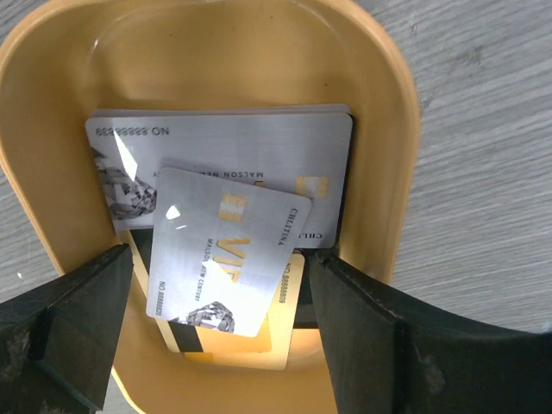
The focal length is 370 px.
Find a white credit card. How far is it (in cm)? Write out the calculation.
Position in the image: (229, 223)
Edge pixels: (153, 240), (284, 269)
Span in the image = √((284 − 153)² + (269 − 240)²) = 134 px
Real span ≈ 5.3 cm
Distance = focal length × real span ÷ span in the image = 370 × 5.3 ÷ 134 = 14.6 cm
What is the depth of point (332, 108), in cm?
11.8
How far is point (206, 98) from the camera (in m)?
0.124
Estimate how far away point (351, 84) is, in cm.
11.5
